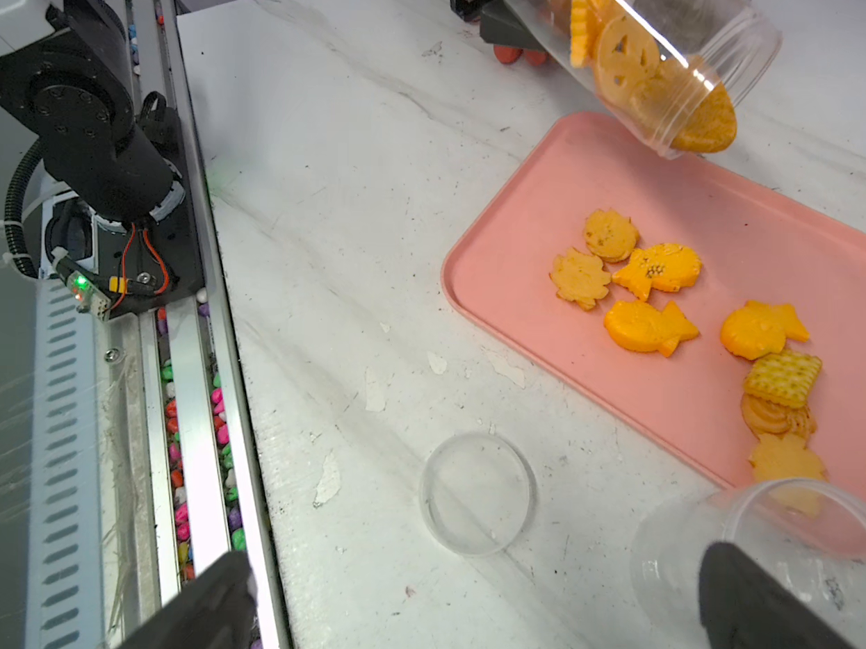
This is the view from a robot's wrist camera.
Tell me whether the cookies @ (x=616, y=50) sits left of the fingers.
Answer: no
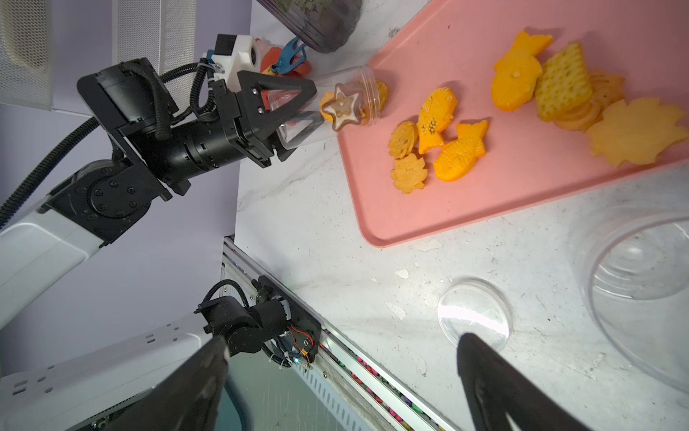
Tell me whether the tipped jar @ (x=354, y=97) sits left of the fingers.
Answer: no
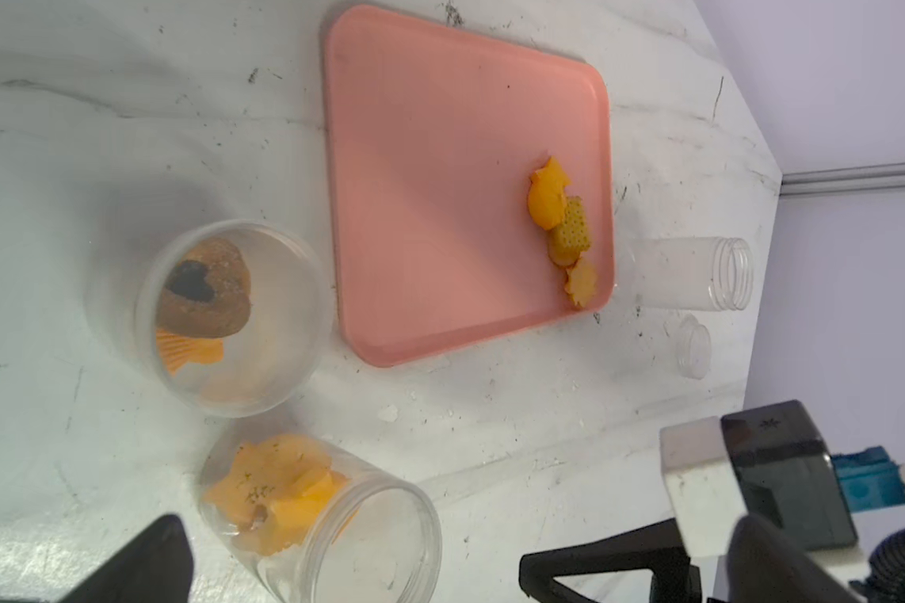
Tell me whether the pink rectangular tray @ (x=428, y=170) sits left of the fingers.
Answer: yes
